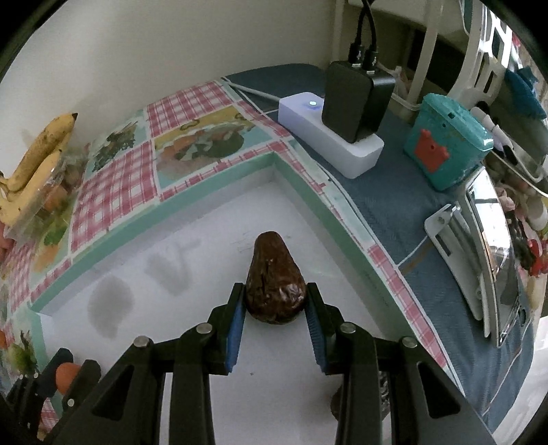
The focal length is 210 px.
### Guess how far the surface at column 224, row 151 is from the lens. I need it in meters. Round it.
0.18 meters

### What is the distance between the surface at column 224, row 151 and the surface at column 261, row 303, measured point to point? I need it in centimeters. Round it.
14 centimeters

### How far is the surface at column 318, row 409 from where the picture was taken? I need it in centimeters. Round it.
10 centimeters

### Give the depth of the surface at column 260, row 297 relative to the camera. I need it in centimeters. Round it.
10 centimeters

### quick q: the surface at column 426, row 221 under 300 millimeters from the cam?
Yes

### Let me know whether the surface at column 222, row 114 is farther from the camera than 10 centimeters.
Yes

